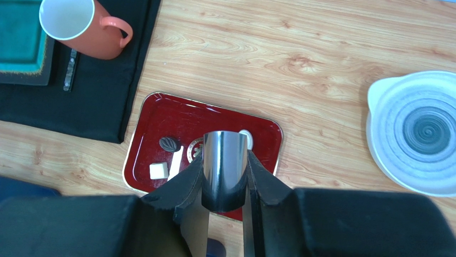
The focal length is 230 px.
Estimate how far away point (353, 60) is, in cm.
38.1
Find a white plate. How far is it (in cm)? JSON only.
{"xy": [417, 134], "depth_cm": 35.0}
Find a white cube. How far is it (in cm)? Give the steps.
Pixel: (158, 171)
Edge pixels: (149, 172), (167, 170)
Span in pixels = sqrt((167 - 149)**2 + (172 - 170)**2) = 18 px
Real span ~ 2.9 cm
Depth = focal length * real span / span in pixels = 230 * 2.9 / 18 = 37.1 cm
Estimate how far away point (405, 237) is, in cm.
3.0
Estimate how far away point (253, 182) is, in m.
0.090
